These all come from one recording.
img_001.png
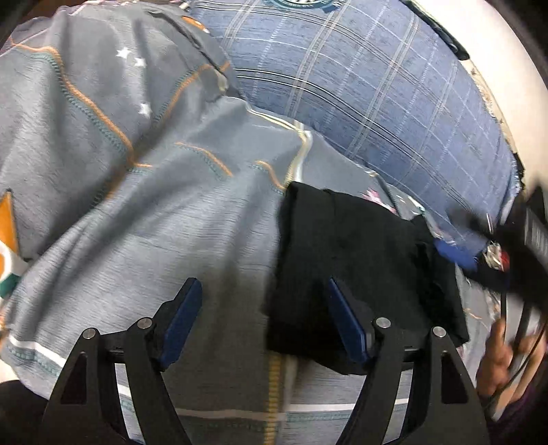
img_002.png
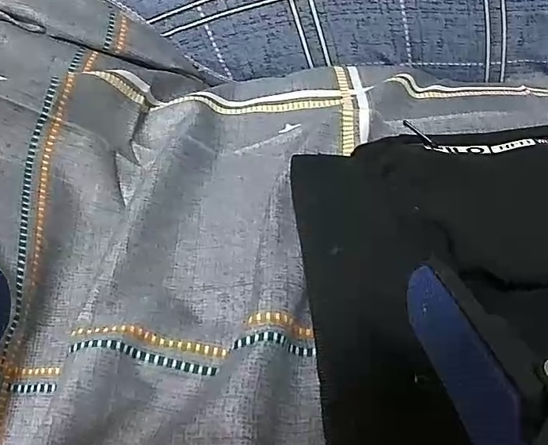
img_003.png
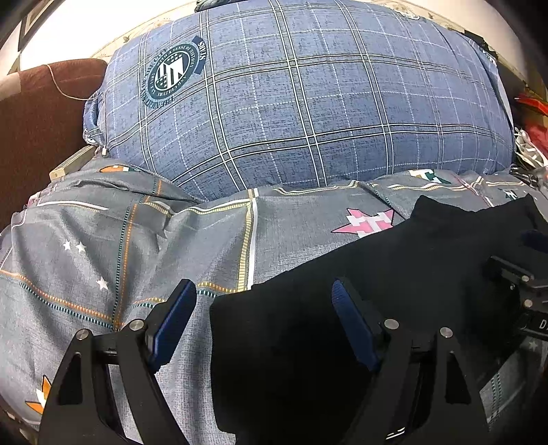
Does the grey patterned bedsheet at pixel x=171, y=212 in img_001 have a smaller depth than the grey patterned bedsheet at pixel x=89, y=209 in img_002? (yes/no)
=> Yes.
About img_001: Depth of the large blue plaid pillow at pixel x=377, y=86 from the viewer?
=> 31.1 cm.
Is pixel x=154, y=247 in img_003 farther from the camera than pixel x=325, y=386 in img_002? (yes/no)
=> Yes.
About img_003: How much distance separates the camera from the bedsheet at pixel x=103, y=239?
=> 22.9 cm.
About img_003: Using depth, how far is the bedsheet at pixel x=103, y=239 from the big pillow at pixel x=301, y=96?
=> 39.1 cm.
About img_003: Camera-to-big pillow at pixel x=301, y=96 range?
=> 31.9 cm.
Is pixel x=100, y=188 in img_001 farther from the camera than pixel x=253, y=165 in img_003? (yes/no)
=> No.
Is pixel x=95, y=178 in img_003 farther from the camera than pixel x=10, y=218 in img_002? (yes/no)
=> Yes.
